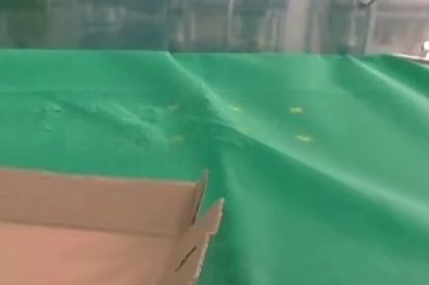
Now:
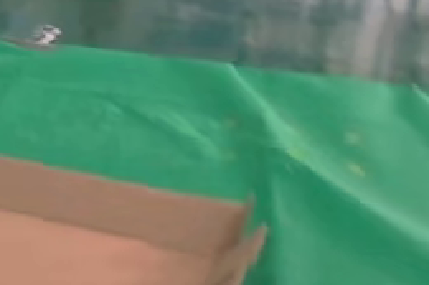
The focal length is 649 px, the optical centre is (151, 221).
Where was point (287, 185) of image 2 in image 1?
[238, 160]
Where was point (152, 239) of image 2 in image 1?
[109, 228]
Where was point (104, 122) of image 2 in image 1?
[45, 120]
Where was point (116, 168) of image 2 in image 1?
[62, 163]
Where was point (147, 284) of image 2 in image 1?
[109, 271]
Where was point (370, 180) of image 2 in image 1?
[318, 147]
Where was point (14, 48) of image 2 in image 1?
out of view
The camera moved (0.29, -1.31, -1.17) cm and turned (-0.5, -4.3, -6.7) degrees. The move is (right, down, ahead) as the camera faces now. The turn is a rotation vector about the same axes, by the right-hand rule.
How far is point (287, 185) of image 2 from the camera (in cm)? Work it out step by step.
Match in image 1: (238, 160)
Lens distortion: small
Without the rotation = (238, 160) rotated by (0.5, 4.3, 6.7) degrees = (295, 167)
Parallax in y = 167 − 185 = -18 px
Pixels from centre = 167 − 221 = -54 px
Depth = (focal length × move down − pixels from centre × move ahead) ÷ parallax = (649 × (-1.31) − (-54) × (-1.17)) ÷ (-18) = (-850.19 − 63.18) ÷ (-18) = -913.37 ÷ (-18) = 50.7 cm
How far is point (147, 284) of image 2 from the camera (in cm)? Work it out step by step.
Match in image 1: (109, 271)
Lens distortion: small
Without the rotation = (109, 271) rotated by (0.5, 4.3, 6.7) degrees = (152, 263)
Parallax in y = 263 − 284 = -21 px
Pixels from centre = 263 − 221 = 42 px
Depth = (focal length × move down − pixels from centre × move ahead) ÷ parallax = (649 × (-1.31) − 42 × (-1.17)) ÷ (-21) = (-850.19 − (-49.14)) ÷ (-21) = -801.05 ÷ (-21) = 38.1 cm
